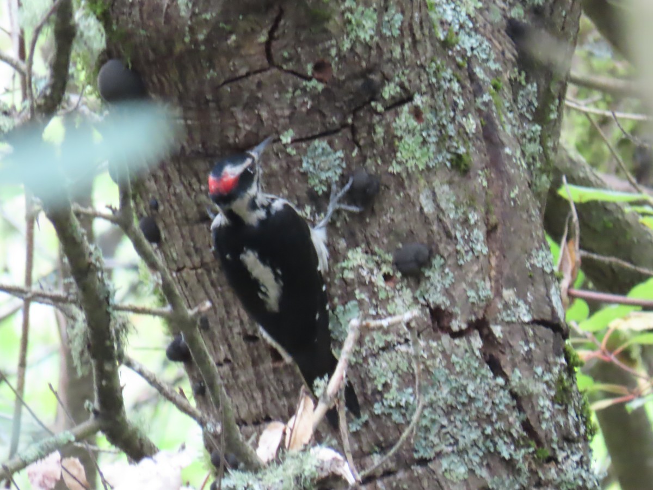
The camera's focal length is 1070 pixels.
- Is the hairy woodpecker farther from the camera than the thin branch at (185, 328), or is it the other way around?
- the hairy woodpecker
- Distance of the green leaf at (599, 195) from the lens in inches?
- ~30.3 in
